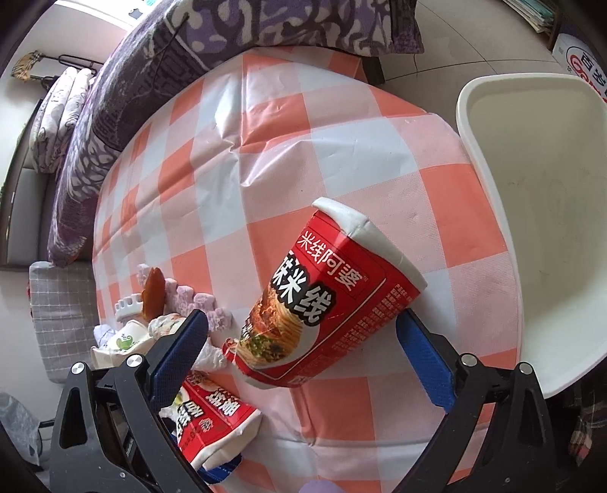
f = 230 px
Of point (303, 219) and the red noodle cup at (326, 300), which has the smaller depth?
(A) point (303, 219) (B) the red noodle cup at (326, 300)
(B) the red noodle cup at (326, 300)

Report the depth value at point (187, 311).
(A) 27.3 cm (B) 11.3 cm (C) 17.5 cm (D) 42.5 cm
(C) 17.5 cm

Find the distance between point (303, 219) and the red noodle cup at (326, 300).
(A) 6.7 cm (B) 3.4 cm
(A) 6.7 cm

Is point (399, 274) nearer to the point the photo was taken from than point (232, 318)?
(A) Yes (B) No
(A) Yes

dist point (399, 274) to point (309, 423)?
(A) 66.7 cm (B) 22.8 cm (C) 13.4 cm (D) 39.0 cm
(C) 13.4 cm

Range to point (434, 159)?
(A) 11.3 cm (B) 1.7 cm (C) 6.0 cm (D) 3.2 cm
(A) 11.3 cm

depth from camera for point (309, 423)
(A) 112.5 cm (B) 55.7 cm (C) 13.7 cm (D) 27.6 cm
(C) 13.7 cm

